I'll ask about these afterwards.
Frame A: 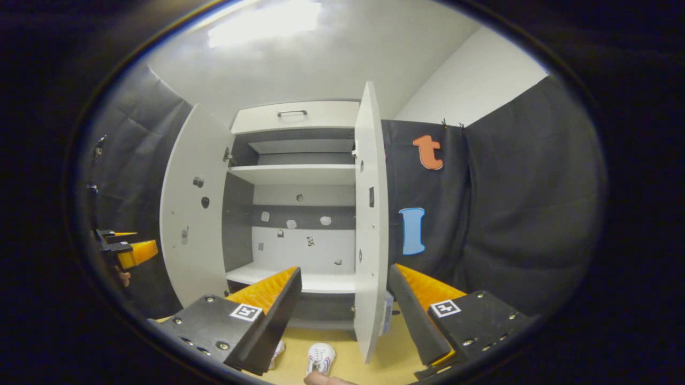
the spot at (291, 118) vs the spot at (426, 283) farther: the spot at (291, 118)
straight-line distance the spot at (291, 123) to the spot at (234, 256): 63 cm
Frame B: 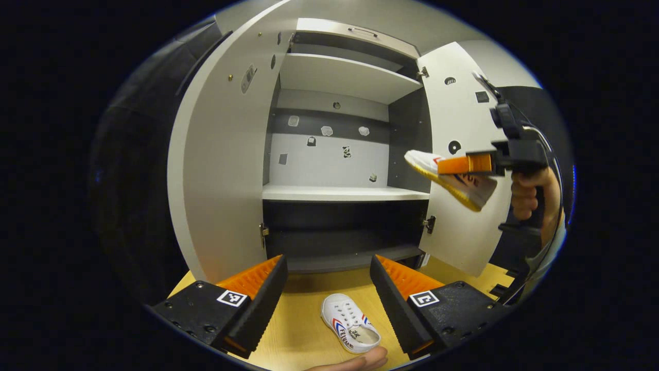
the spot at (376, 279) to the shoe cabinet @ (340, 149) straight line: 60 cm
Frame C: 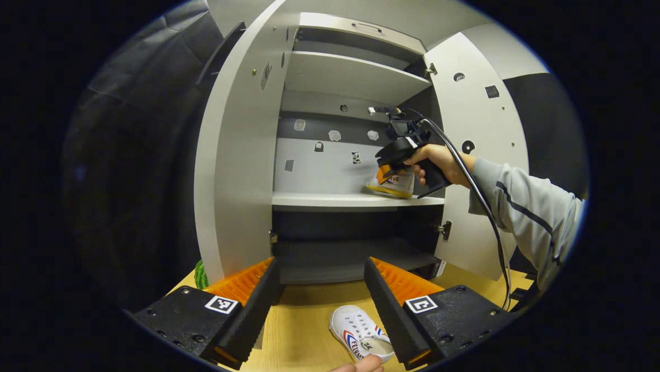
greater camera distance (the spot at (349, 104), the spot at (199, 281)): the spot at (349, 104)
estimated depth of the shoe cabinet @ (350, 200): 37 cm
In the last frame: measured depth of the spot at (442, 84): 39 cm
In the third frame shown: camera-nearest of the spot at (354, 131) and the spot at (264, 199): the spot at (264, 199)
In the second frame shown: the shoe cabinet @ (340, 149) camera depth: 65 cm
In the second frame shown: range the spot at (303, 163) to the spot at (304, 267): 43 cm
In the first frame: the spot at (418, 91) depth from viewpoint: 173 cm
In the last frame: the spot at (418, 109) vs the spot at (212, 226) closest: the spot at (212, 226)
